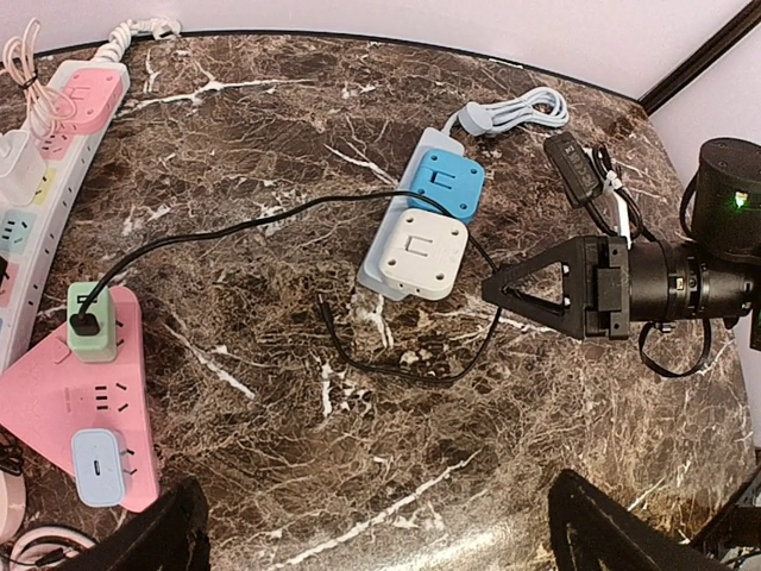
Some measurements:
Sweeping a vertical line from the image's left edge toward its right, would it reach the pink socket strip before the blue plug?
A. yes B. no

A

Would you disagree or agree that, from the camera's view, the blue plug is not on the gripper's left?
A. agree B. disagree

A

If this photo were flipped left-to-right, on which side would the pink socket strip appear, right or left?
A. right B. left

A

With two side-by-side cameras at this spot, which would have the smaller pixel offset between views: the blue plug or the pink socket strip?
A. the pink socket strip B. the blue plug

B

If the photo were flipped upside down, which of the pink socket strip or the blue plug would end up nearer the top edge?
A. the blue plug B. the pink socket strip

B

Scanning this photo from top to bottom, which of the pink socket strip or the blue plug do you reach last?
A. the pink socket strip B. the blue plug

A

